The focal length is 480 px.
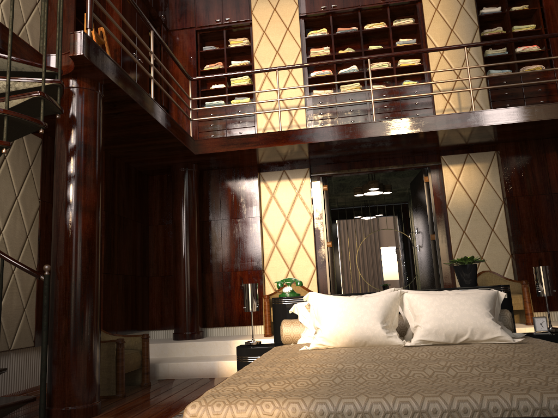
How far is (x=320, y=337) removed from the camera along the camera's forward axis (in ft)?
8.06

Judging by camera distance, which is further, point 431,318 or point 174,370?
point 174,370

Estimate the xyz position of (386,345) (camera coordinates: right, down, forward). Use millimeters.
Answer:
(534, 681, 2400)

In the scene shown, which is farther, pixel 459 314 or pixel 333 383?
pixel 459 314

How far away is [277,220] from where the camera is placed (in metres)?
5.62

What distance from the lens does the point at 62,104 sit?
10.7 ft

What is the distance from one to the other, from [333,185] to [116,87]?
4285 mm

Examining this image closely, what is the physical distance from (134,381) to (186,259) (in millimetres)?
1480

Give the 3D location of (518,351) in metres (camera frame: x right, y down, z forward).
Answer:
(1.00, 0.60, 2.01)

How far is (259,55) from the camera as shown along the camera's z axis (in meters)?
6.02

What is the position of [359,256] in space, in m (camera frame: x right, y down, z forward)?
(1.22, 0.71, 7.31)

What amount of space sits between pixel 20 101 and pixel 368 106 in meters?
4.04

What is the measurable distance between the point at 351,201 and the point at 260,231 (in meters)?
2.38

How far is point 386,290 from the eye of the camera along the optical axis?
2985 mm

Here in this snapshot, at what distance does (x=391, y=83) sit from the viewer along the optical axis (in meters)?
6.09

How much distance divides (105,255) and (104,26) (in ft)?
7.22

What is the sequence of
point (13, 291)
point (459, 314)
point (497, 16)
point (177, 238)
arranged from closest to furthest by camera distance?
1. point (459, 314)
2. point (13, 291)
3. point (177, 238)
4. point (497, 16)

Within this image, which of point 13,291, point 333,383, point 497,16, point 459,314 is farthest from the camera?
point 497,16

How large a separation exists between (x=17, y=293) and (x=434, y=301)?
312 cm

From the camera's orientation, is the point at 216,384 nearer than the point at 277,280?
Yes

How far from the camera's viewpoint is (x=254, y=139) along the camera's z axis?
505 cm

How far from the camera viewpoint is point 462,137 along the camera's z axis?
5.04 metres

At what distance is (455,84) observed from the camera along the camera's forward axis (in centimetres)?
559
